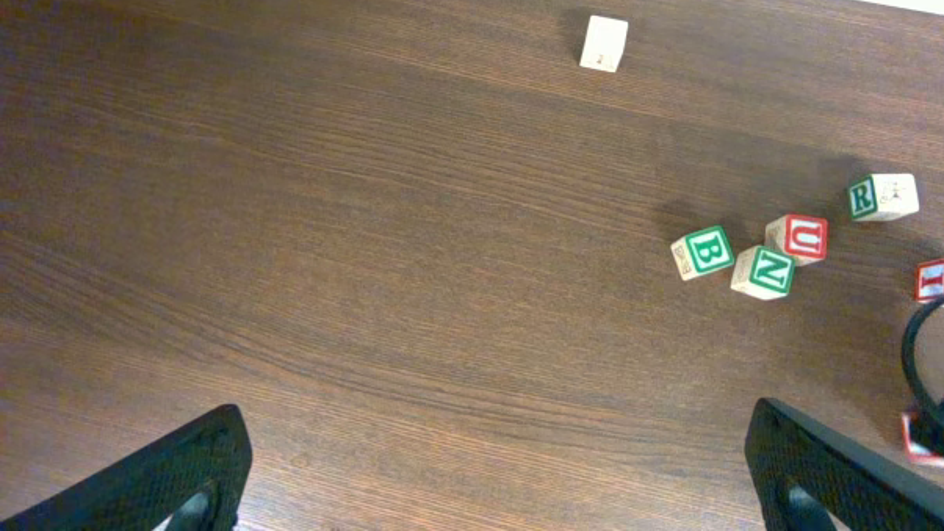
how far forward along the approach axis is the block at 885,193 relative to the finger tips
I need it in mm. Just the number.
286
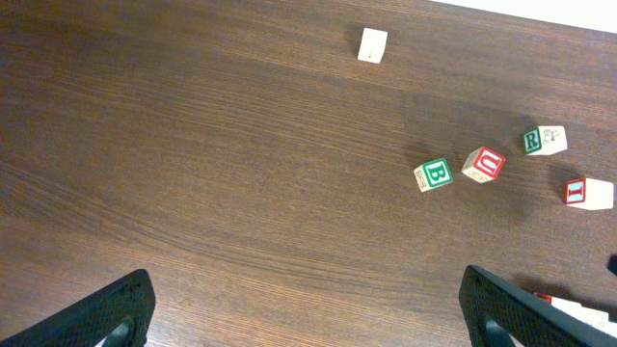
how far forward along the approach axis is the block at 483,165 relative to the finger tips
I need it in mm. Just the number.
265
